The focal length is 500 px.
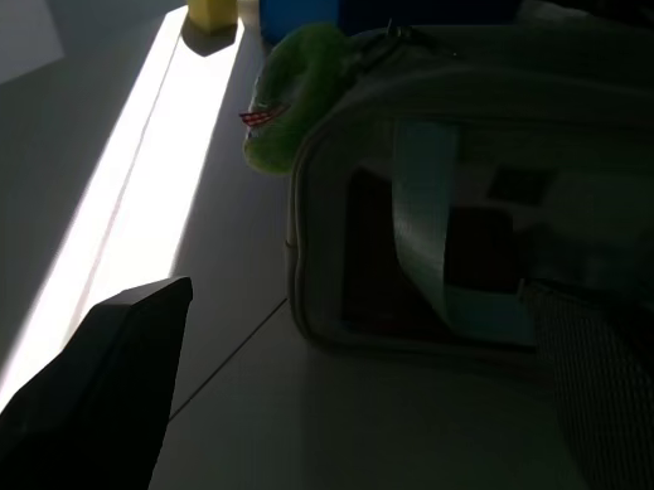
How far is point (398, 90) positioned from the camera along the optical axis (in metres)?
0.19

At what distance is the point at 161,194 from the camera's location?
375 millimetres

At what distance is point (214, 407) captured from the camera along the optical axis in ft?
0.85

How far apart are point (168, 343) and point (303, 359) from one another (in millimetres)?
202

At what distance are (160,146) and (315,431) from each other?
0.905 feet

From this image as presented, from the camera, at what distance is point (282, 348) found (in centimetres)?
28.5

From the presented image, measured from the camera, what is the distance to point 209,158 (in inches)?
15.89

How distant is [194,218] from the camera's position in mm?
356

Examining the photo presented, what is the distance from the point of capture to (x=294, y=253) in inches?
9.45

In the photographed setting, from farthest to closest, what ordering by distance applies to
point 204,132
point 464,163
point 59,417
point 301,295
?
point 204,132, point 301,295, point 464,163, point 59,417

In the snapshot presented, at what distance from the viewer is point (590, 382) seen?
0.08 m

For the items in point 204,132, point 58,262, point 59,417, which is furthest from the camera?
point 204,132

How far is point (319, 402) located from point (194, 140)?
0.26 meters

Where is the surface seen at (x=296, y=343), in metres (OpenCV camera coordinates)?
(-0.018, 0.057, 0.288)

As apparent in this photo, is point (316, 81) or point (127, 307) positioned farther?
point (316, 81)

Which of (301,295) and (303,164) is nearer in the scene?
(303,164)

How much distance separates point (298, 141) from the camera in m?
0.22

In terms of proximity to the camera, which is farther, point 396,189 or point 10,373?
point 10,373

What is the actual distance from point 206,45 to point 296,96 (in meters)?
0.35

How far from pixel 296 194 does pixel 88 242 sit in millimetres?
197

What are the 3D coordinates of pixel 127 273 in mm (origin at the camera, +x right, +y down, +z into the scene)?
(-131, 19, 320)

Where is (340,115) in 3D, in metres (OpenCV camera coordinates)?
(0.005, -0.050, 0.194)

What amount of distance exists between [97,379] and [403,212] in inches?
6.26
